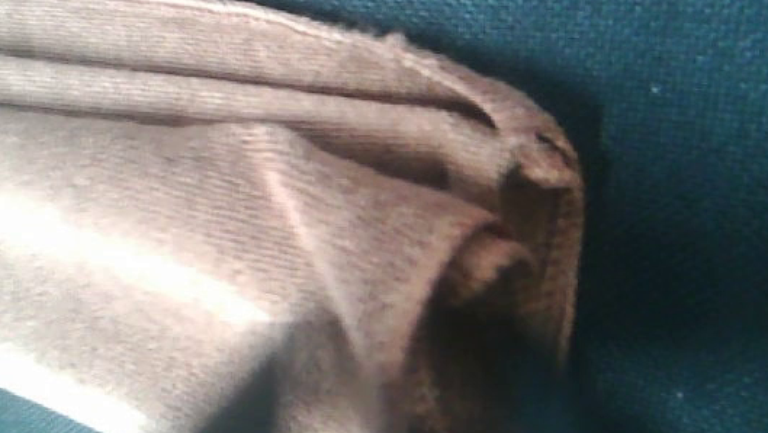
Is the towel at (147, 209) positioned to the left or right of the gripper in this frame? Left, no doubt.
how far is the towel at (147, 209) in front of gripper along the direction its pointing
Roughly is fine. 2 centimetres or so.
